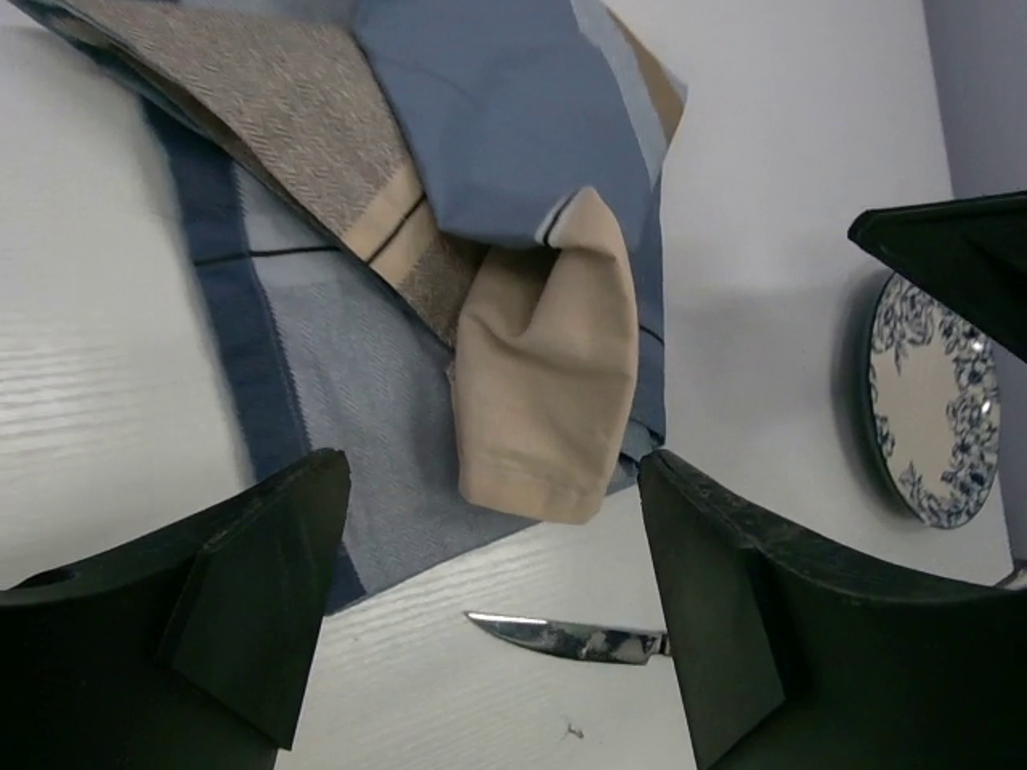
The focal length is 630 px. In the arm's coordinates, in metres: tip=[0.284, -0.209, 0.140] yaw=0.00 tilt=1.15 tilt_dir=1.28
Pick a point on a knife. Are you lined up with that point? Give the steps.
Knife: at (586, 642)
Going straight down, the gripper lands at: (337, 480)
Error right in the image ≈ 0.131 m
Error up in the image ≈ -0.078 m
Image right, in the arm's axes = (cos(yaw), sin(yaw)) = (cos(0.00), sin(0.00)) = (1.000, 0.000)
Image up, in the arm's axes = (-sin(yaw), cos(yaw)) = (0.000, 1.000)
Move = error right · image right + error up · image up = 0.131 · (1.000, 0.000) + (-0.078) · (0.000, 1.000) = (0.131, -0.078) m
Target = tip + move = (0.284, -0.209) + (0.131, -0.078) = (0.415, -0.287) m
Distance to move = √(0.131² + (-0.078)²) = 0.152 m
Lined up (within 0.02 m)? 0.152 ≥ 0.02, so no
